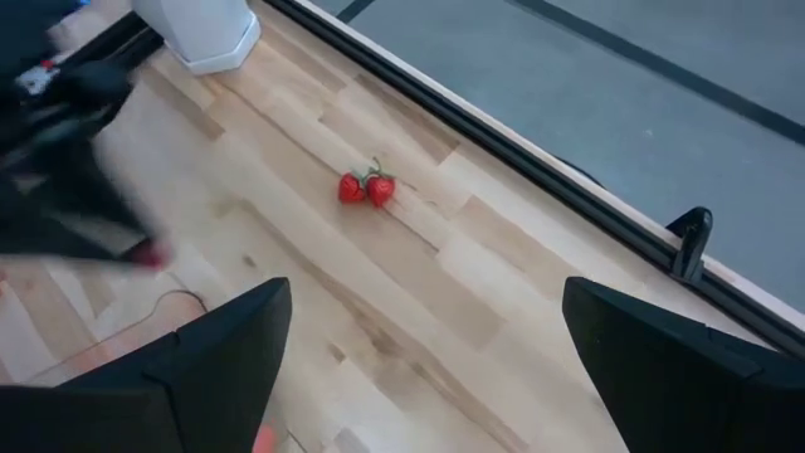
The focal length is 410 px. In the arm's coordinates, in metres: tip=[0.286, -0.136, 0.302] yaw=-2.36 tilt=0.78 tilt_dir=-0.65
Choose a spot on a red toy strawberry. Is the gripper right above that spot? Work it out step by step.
Red toy strawberry: at (381, 186)
Where the gripper would land: (455, 375)
Offset right in the picture: about -0.070 m
Offset up in the picture: about 0.191 m
Picture right, in the arm's axes = (cos(yaw), sin(yaw)) = (cos(-2.36), sin(-2.36)) = (-0.710, -0.704)
Picture up, in the arm's axes = (-sin(yaw), cos(yaw)) = (0.704, -0.710)
Move = offset right * picture right + offset up * picture up = -0.070 * (-0.710, -0.704) + 0.191 * (0.704, -0.710) = (0.184, -0.086) m
Goal = tip + move = (0.286, -0.136) + (0.184, -0.086) = (0.470, -0.222) m
Distance to move = sqrt(0.184^2 + (-0.086)^2) = 0.203 m
Lined up (within 0.02 m)? 0.203 >= 0.02, so no
